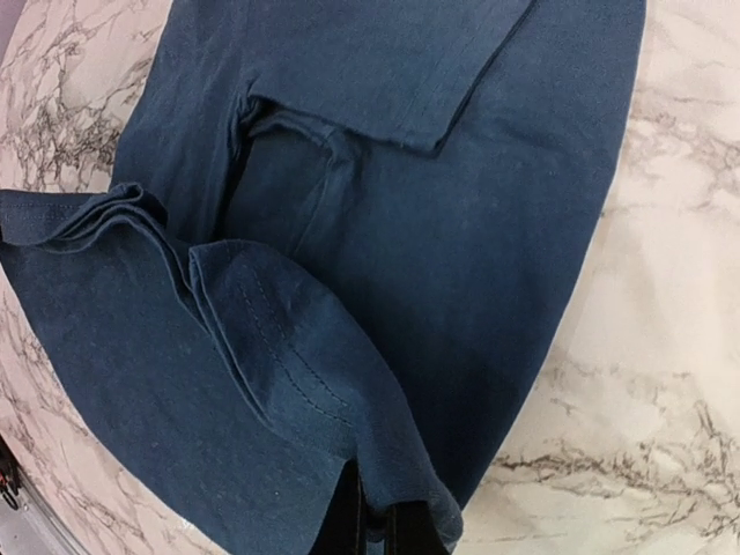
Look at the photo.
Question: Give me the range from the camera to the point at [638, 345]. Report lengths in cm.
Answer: 12.7 cm

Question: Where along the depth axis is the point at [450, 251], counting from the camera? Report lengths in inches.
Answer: 5.8 in

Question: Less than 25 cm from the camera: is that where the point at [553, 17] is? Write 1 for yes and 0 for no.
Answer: 1

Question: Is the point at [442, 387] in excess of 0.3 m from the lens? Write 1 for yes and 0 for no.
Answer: 0

